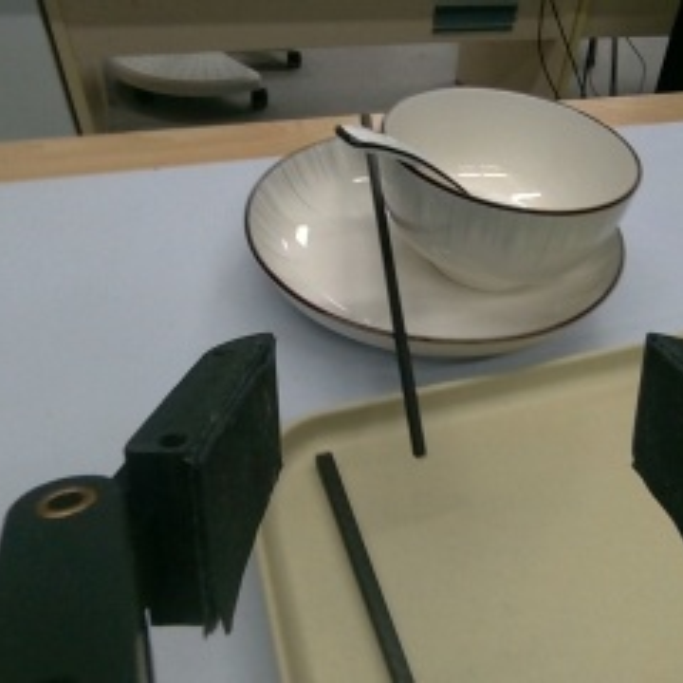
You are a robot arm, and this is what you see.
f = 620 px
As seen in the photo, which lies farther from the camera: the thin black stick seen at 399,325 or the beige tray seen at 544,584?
The thin black stick.
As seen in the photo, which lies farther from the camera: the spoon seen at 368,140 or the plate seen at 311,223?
The plate.
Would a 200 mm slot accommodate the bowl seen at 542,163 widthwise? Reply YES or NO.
YES.
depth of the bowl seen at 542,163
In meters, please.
0.311 m.
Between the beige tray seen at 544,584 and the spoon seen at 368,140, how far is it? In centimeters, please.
16.3 cm.
